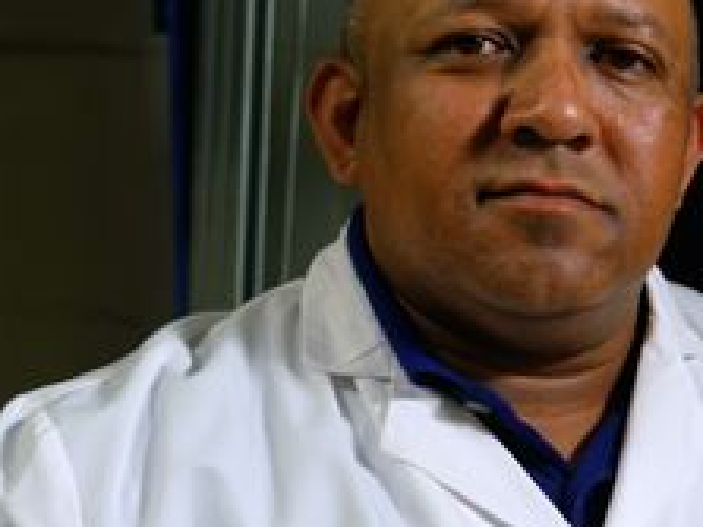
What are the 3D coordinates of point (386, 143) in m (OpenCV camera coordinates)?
(0.02, -0.06, 1.23)

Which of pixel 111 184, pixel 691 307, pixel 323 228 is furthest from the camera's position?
pixel 111 184

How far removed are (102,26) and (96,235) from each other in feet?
0.69

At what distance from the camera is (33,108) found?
2.44 m

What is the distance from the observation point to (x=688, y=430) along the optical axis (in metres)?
1.26

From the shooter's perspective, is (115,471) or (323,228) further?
(323,228)

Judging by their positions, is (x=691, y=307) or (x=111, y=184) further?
(x=111, y=184)

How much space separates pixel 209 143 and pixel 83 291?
678 millimetres

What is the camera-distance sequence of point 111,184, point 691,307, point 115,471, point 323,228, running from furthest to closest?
point 111,184, point 323,228, point 691,307, point 115,471

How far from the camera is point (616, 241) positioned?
3.92 feet

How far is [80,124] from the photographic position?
7.93 feet

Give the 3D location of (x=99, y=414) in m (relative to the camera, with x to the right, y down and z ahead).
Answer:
(-0.12, 0.07, 1.18)

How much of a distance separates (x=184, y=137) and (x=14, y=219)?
0.67 m

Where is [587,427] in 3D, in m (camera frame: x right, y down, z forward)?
(0.13, 0.09, 1.29)

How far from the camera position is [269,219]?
5.76ft

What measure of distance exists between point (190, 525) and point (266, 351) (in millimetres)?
129

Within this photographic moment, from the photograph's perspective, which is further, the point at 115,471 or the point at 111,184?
the point at 111,184

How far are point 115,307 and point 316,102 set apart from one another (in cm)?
113

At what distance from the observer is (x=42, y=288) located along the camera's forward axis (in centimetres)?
247

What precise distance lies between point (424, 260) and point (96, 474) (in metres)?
0.20

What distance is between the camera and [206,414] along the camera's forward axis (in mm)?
1193

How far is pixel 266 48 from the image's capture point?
1.78 m

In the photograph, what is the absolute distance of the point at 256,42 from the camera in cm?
178
